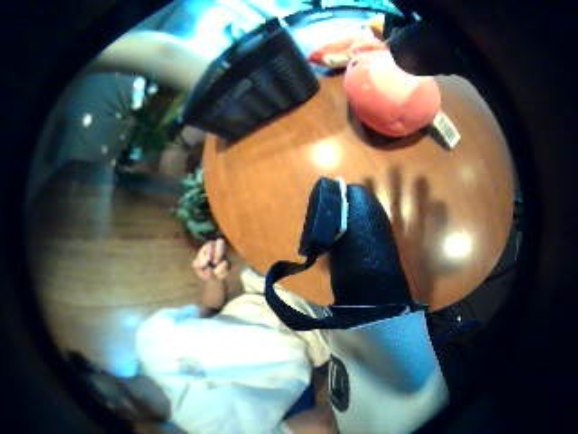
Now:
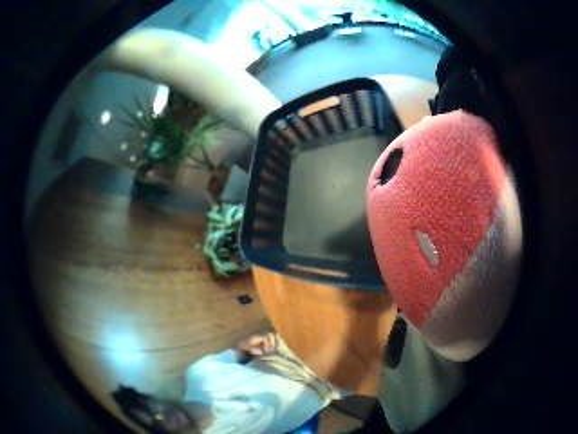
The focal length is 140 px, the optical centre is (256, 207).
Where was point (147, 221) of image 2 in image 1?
[128, 202]
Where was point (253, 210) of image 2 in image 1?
[196, 109]
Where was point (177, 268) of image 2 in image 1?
[154, 236]
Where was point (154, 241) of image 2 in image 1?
[131, 215]
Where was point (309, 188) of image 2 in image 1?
hidden
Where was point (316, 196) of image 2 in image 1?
hidden
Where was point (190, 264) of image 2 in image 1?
[167, 233]
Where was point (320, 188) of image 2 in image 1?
hidden
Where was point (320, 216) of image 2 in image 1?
hidden
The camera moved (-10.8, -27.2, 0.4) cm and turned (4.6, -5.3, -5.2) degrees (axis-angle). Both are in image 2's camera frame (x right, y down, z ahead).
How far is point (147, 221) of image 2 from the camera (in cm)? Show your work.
In image 1: (128, 202)
Lens distortion: too large to triangulate
Depth ≈ 138.0 cm
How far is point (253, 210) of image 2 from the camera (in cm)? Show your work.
In image 1: (196, 109)
Lens distortion: too large to triangulate
Depth ≈ 35.6 cm
